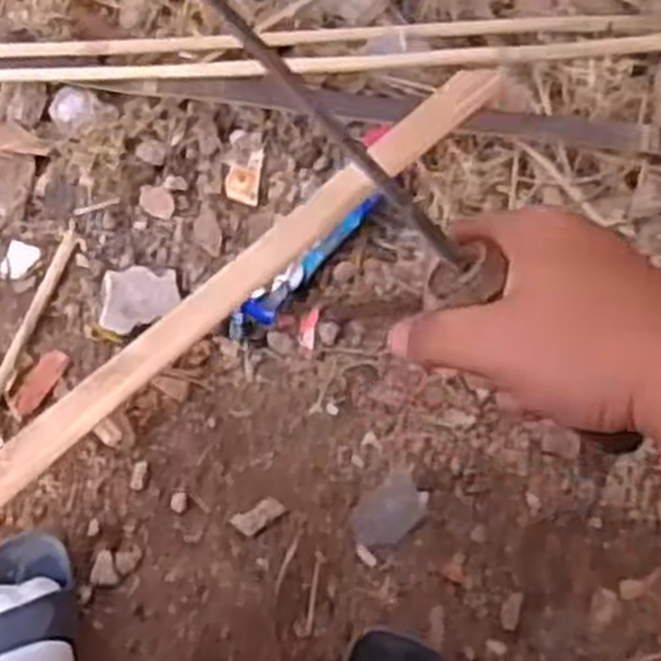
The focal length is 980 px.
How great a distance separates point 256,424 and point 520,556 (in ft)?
0.765

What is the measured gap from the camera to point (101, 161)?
857 mm

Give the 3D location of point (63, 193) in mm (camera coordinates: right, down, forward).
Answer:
(-239, -123, 845)

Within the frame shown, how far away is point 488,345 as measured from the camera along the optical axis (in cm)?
38.7

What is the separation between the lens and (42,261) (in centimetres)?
82.8

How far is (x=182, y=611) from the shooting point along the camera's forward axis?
2.495 ft

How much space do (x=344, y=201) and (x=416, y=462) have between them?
461 mm

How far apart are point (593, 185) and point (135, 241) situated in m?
0.399

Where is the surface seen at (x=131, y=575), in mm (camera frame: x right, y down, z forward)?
(-158, 193, 763)

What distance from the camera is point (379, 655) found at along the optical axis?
2.450 feet

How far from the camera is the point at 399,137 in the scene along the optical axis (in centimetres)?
41.8

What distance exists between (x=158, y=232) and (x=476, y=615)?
409 mm

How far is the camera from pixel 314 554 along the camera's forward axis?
0.792 m

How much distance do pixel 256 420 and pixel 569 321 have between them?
0.486 meters

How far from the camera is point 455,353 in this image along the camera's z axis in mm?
394

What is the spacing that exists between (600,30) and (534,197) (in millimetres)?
161

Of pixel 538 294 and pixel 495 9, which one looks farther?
pixel 495 9

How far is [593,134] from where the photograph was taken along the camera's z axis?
874 mm

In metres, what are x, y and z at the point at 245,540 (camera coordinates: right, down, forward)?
(-0.070, 0.167, 0.785)
